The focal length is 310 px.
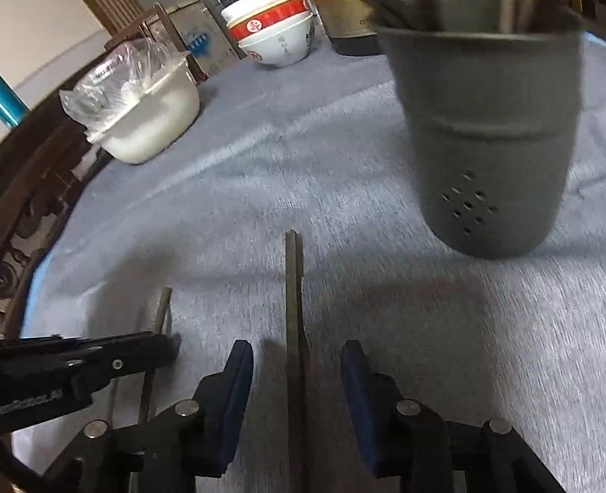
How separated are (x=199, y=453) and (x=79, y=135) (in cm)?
65.4

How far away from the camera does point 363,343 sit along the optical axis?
12.7cm

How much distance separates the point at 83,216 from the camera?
385mm

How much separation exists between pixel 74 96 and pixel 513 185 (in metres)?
0.47

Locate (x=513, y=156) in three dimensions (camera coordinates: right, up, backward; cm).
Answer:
(6.6, 2.9, -7.9)

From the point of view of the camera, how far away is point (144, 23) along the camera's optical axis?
1074mm

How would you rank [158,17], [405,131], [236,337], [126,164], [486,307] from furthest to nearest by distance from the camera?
[158,17]
[126,164]
[405,131]
[236,337]
[486,307]

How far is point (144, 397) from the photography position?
0.15 metres

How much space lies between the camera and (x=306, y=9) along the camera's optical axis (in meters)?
0.33

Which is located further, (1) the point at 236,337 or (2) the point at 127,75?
(2) the point at 127,75

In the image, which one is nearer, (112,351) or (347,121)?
(112,351)

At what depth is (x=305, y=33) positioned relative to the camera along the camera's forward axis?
0.35 m

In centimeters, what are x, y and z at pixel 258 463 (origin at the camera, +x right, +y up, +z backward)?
(-1.9, -9.3, -11.0)

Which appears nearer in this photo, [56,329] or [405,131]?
[405,131]

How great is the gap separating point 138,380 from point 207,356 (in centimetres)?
5.8

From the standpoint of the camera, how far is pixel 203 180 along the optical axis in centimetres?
27.0

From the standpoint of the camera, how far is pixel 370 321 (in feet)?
0.43

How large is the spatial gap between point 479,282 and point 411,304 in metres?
0.03

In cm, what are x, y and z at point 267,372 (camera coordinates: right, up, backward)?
(-1.6, -5.8, -13.5)

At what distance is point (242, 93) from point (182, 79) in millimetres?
85

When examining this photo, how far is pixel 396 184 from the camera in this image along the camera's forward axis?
6.81 inches

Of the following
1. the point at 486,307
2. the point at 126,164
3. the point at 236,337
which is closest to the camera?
the point at 486,307

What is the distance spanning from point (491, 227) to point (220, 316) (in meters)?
0.14
